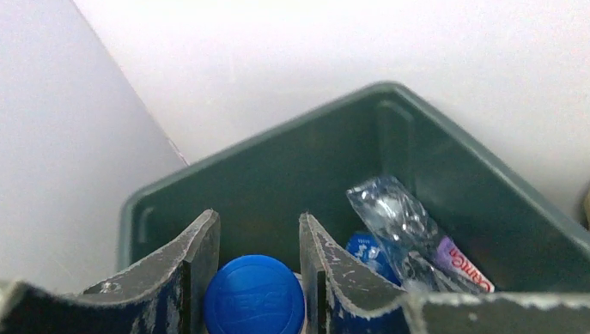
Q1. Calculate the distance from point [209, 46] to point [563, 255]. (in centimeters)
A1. about 35.9 centimeters

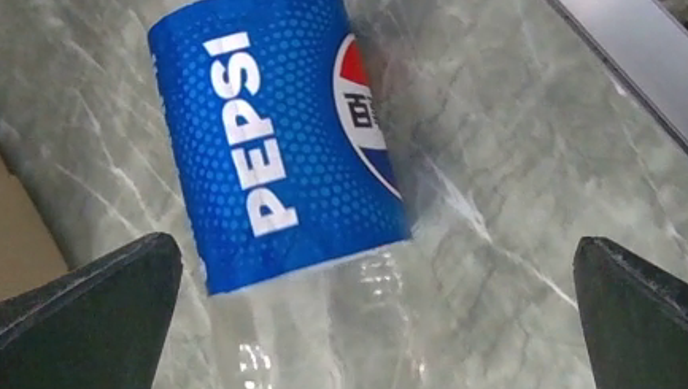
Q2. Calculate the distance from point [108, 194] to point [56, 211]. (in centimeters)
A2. about 3.2 centimeters

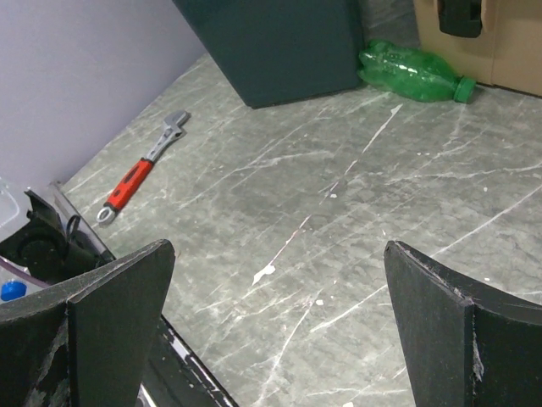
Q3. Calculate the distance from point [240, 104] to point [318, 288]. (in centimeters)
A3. about 39.1 centimeters

